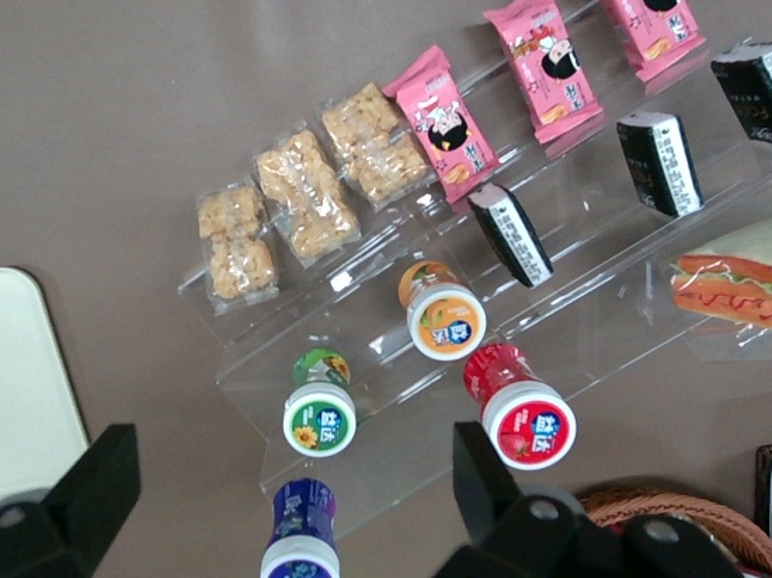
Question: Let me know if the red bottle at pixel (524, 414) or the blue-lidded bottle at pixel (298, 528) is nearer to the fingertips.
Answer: red bottle

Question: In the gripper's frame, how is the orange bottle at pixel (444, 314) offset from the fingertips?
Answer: Right 8.7 centimeters, then down 2.9 centimeters, then forward 23.1 centimeters.

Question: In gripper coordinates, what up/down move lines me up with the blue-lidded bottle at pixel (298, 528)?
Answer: Down 17.9 centimeters.

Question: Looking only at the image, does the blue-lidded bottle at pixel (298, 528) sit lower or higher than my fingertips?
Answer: Lower.

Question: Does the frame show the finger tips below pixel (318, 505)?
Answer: No.

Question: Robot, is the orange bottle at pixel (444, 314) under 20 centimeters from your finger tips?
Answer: No.

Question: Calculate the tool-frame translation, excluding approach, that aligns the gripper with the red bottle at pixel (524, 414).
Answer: Right 12.7 centimeters, then down 7.7 centimeters.

